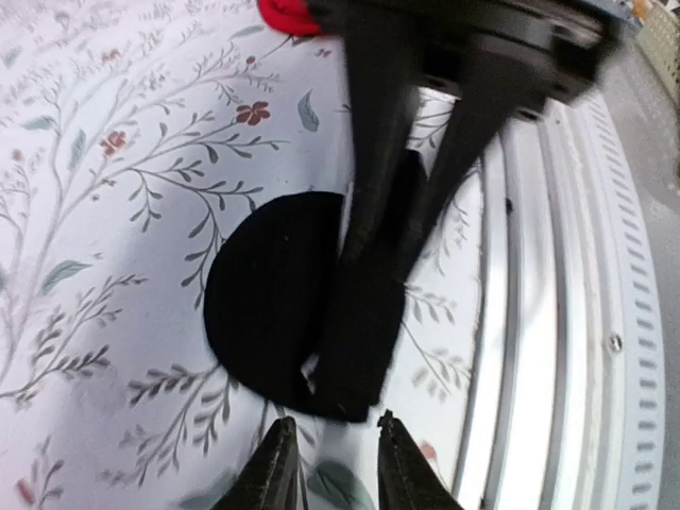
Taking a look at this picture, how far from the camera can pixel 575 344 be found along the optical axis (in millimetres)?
138

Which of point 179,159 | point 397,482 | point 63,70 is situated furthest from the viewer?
point 63,70

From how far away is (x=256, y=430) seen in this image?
4.30 inches

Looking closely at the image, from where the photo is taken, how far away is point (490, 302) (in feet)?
0.466

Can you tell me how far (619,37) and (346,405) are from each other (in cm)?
13.6

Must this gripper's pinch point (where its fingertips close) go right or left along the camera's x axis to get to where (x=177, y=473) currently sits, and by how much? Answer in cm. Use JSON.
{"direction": "left", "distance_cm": 5.4}

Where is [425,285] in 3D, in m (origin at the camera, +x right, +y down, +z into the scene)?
(0.035, 0.014, 0.141)

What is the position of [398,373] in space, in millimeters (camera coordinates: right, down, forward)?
(22, 45, 125)

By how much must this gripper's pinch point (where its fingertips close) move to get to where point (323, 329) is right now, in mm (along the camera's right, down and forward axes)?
(-5, -26, 22)

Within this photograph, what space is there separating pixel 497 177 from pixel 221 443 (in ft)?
0.569

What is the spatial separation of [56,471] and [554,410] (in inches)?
7.80

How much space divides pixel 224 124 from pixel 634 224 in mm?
250

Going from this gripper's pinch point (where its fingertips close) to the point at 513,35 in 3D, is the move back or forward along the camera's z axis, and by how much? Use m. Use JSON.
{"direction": "back", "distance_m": 0.020}

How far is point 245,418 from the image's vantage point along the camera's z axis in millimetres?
111

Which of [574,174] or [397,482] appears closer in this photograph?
[397,482]

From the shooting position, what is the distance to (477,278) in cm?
14.6

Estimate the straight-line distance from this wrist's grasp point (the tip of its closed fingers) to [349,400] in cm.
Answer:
1.4

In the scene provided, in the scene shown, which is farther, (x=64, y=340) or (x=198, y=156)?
(x=198, y=156)

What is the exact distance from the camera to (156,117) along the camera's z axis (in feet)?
0.531

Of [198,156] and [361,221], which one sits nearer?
[361,221]

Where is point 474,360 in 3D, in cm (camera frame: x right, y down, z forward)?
(5.4, 4.3, 13.0)

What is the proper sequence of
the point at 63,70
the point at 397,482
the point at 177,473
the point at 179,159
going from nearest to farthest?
the point at 397,482
the point at 177,473
the point at 179,159
the point at 63,70

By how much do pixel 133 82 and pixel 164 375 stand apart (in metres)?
0.164

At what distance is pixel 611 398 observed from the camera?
4.97 inches

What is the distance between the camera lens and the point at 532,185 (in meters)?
0.176

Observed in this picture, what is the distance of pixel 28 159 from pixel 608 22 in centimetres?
25.1

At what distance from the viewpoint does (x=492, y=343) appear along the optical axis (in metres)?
0.134
